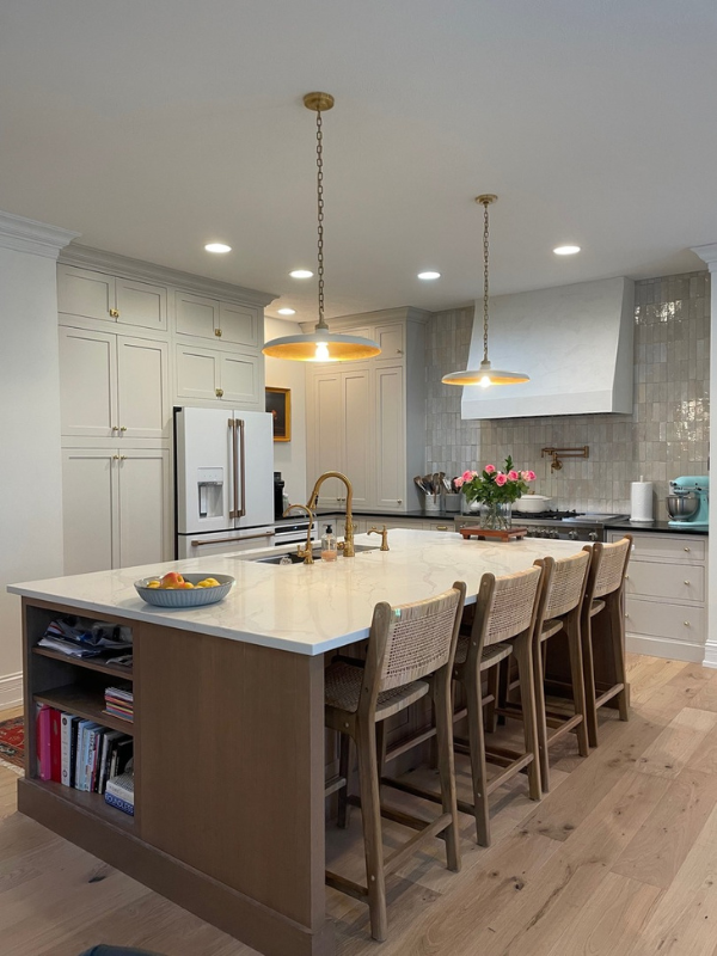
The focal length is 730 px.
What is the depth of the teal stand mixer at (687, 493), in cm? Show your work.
Edge pixels: (688, 475), (688, 529)
Physical size ≈ 36.0 cm
Size in pixels = 529 − 475 = 54 px
Distance from the camera = focal length × physical size ÷ size in pixels = 730 × 36.0 ÷ 54 = 486.7 cm
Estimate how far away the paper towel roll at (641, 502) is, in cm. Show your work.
Edge pixels: (642, 481), (642, 523)
Physical size ≈ 29.5 cm
Size in pixels = 523 − 481 = 42 px
Distance from the camera = focal length × physical size ÷ size in pixels = 730 × 29.5 ÷ 42 = 512.7 cm
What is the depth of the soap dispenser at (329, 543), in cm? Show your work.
Edge pixels: (329, 524), (329, 561)
Physical size ≈ 17.3 cm
Size in pixels = 561 − 524 = 37 px
Distance from the camera = focal length × physical size ÷ size in pixels = 730 × 17.3 ÷ 37 = 341.3 cm
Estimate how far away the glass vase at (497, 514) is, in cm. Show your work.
Edge pixels: (479, 516), (511, 516)
Physical size ≈ 17.8 cm
Size in pixels = 511 − 479 = 32 px
Distance from the camera = focal length × physical size ÷ size in pixels = 730 × 17.8 ÷ 32 = 406.1 cm
